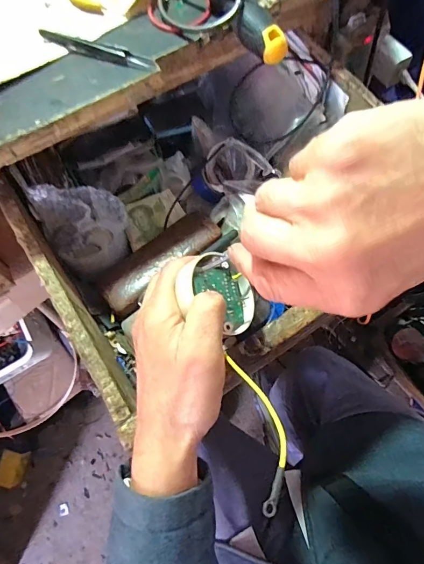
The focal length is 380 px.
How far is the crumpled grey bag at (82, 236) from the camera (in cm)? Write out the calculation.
Edge pixels: (33, 214), (127, 214)
True size parallel to the image plane ~ 10.0 cm
Size in the image = 127 - 33 = 94 px
Distance = focal length * true size / size in the image = 380 * 10.0 / 94 = 40.4 cm
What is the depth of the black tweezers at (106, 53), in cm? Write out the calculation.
Edge pixels: (42, 37), (158, 66)
True size parallel to the image plane ~ 10.0 cm
Size in the image = sqrt((158 - 42)**2 + (66 - 37)**2) = 120 px
Distance = focal length * true size / size in the image = 380 * 10.0 / 120 = 31.7 cm
